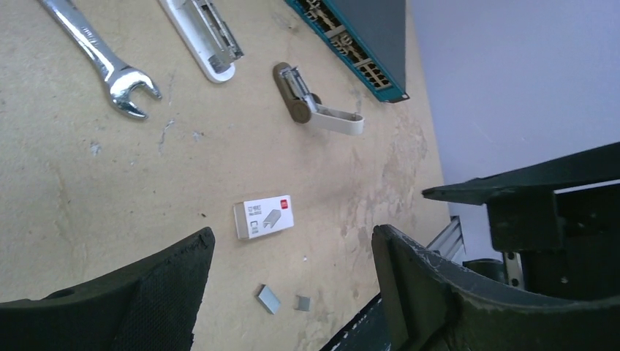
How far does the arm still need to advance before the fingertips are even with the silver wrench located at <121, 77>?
4.1 inches.
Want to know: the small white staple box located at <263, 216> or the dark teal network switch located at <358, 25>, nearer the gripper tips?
The small white staple box.
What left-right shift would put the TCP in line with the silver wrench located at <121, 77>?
Left by 4.6 inches.
